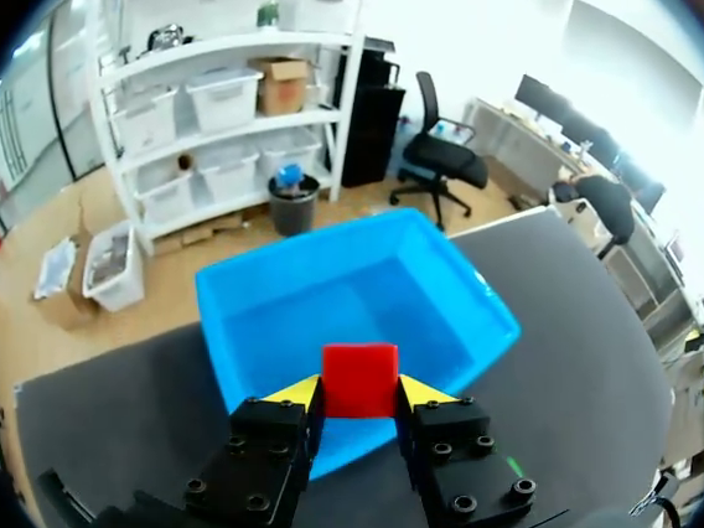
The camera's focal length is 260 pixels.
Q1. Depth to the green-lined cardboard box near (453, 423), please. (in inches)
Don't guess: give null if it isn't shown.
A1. null

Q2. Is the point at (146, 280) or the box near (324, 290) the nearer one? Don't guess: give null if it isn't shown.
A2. The box near (324, 290).

